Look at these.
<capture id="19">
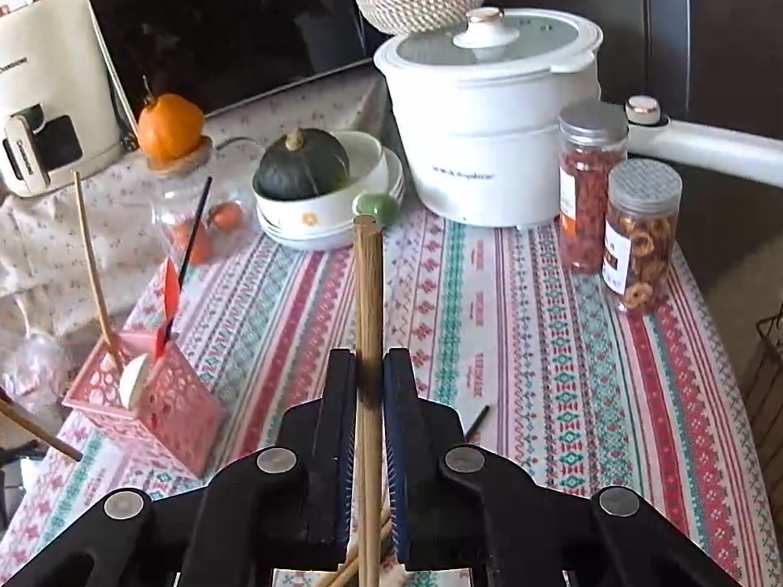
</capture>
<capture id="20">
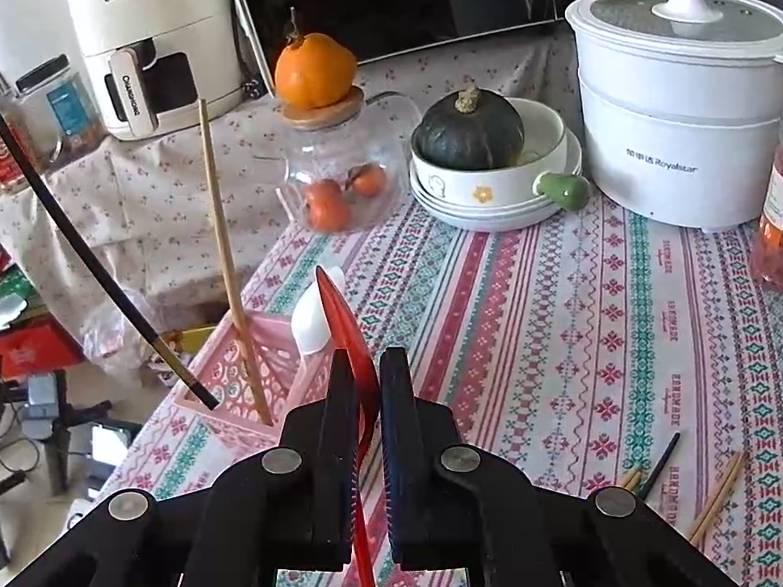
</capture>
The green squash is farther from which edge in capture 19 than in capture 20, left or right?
Right
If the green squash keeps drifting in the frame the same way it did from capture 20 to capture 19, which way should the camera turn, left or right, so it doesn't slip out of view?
Left
